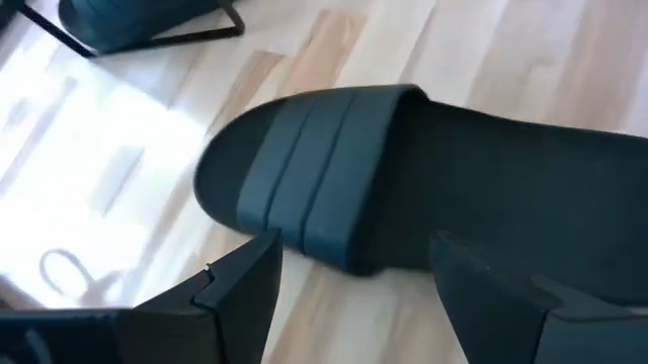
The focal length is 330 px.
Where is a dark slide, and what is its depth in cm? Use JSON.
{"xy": [360, 167], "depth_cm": 15.3}
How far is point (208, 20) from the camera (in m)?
0.29
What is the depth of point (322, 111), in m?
0.17
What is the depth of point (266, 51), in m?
0.27
